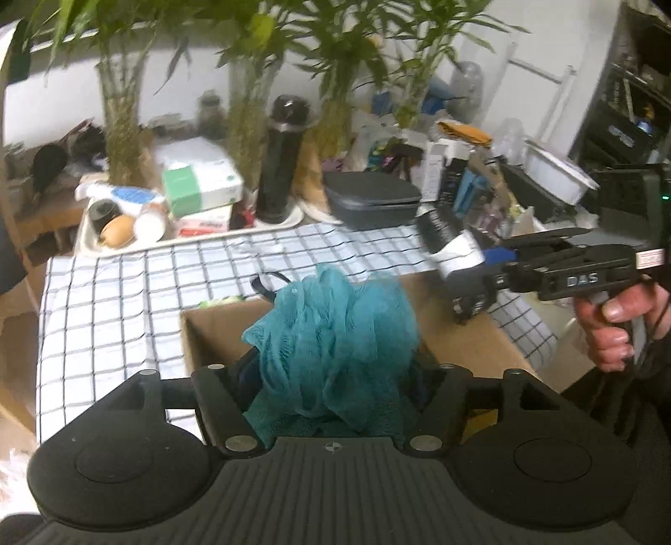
Operator: From this vantage point, how far off is the open brown cardboard box near (469, 336)?
A) 17.1 centimetres
B) 50.0 centimetres
C) 29.3 centimetres
D) 10.0 centimetres
Robot: C
Operator: From this vantage point, how far off is the spot at (94, 176)?
A) 74.2 centimetres
B) 104.3 centimetres
C) 52.8 centimetres
Robot: C
Operator: From this vantage point, how far off is the spot at (358, 342)?
A) 6.2 centimetres
B) 10.6 centimetres
C) 17.8 centimetres
D) 3.7 centimetres
Robot: B
Operator: From this vantage point, how far off is the spot at (340, 243)?
A) 90.0 centimetres
B) 58.8 centimetres
Robot: B
Operator: From this vantage point, how far off is the spot at (545, 362)?
A) 136.1 centimetres
B) 48.2 centimetres
C) 81.0 centimetres
Robot: B
Operator: From this vantage point, how far off is the spot at (545, 115)?
A) 92.8 centimetres
B) 23.5 centimetres
C) 37.1 centimetres
D) 58.7 centimetres
Robot: A
